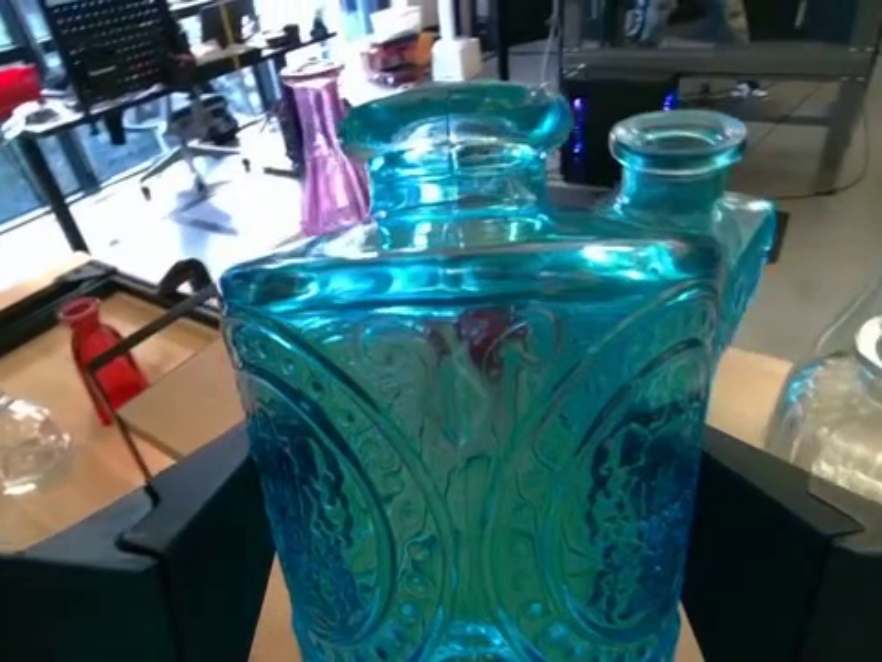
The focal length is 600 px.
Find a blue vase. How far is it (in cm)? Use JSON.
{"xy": [473, 341], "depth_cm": 6.2}
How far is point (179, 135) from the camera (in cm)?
356.1
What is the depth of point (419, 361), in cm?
6.3
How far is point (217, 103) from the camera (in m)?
3.78
